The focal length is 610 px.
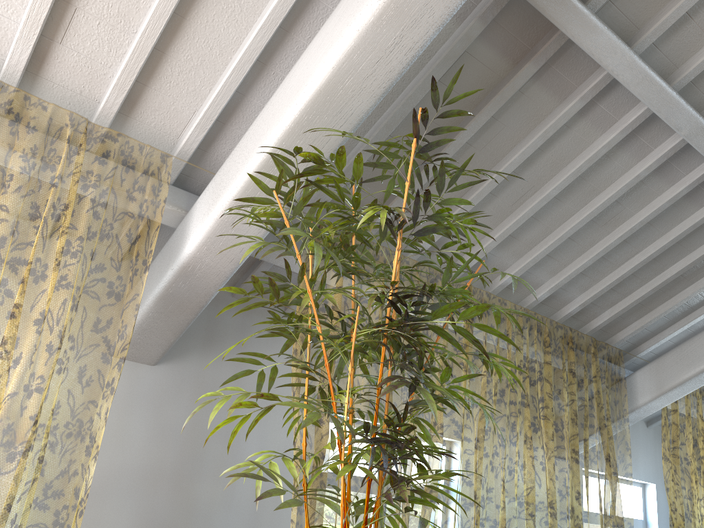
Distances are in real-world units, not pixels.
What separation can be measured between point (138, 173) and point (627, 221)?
24.7 feet

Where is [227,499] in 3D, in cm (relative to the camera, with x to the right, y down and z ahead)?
(-79, 149, 385)

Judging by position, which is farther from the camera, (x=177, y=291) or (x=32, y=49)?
(x=177, y=291)

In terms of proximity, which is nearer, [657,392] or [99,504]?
[99,504]

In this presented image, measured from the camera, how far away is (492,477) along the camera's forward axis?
7947 millimetres

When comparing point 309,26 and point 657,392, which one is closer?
point 309,26

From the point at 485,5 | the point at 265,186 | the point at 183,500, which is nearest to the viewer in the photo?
the point at 265,186

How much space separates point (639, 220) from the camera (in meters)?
4.33

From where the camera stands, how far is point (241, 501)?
12.8ft

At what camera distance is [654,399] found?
17.7ft

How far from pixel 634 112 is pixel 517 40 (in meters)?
0.97

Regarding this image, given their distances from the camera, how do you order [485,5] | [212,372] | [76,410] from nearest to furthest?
[485,5] < [212,372] < [76,410]

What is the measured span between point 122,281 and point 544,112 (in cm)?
757

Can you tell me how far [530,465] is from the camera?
1225 centimetres

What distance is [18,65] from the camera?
275 cm

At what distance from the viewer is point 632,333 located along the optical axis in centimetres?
549

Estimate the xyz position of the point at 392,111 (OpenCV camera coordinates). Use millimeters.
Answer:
(221, -825, 3289)

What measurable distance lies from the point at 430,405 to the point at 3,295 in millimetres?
9026

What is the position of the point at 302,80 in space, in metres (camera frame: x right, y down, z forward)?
(-0.21, -0.78, 2.59)

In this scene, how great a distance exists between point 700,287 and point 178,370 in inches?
167

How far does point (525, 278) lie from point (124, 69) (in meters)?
3.21

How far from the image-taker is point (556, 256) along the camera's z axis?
15.0 feet

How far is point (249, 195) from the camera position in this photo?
287 cm
